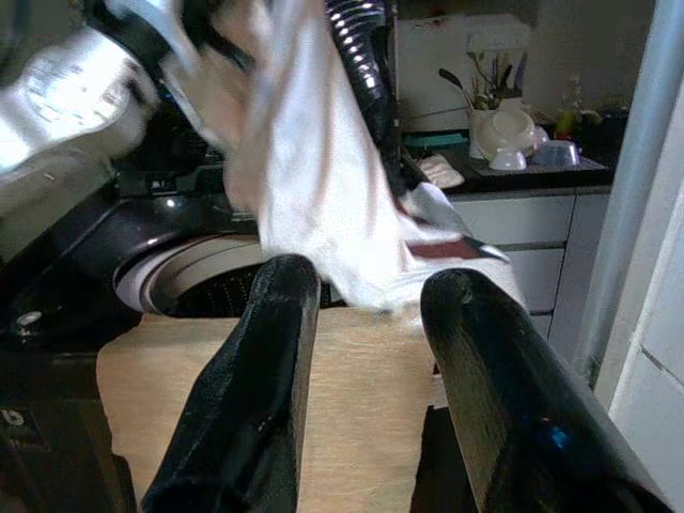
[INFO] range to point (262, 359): 6.5 cm
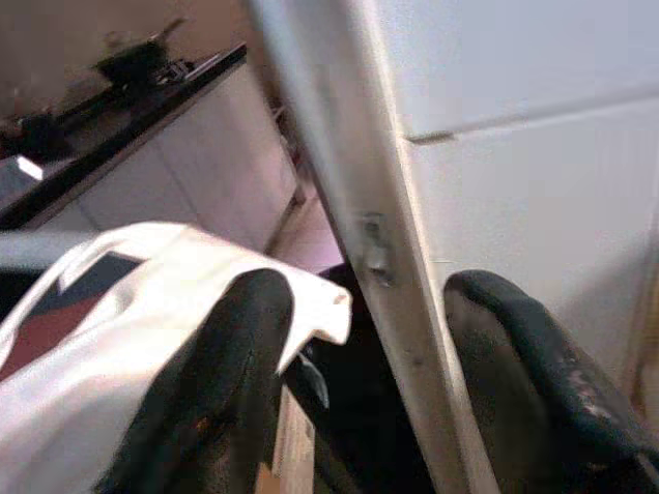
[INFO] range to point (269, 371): 7.8 cm
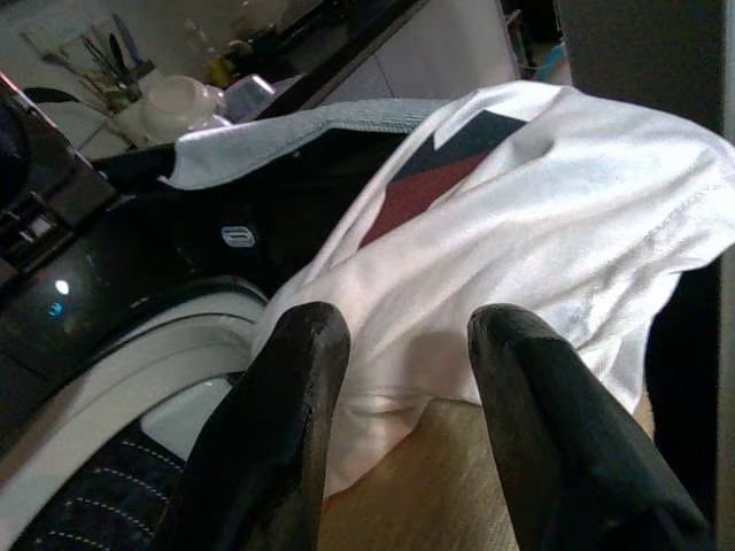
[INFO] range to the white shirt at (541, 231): 13.3 cm
